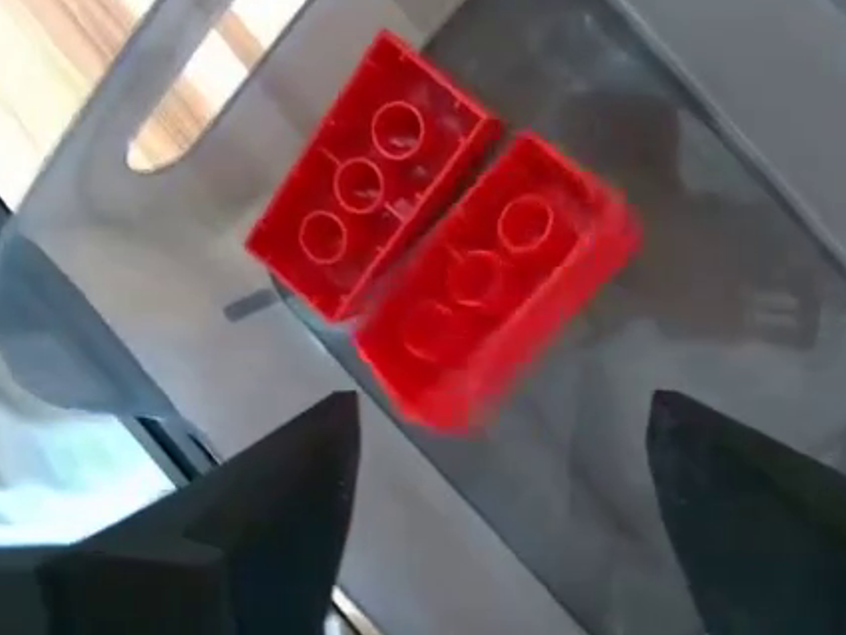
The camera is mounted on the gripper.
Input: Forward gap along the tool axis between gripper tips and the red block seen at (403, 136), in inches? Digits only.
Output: 1.7
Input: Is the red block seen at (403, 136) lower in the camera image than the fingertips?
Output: no
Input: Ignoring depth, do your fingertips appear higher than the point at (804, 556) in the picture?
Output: yes
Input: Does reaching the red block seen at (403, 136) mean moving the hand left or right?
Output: left
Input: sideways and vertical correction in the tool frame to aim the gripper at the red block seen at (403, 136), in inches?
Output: left: 0.8 and up: 1.7
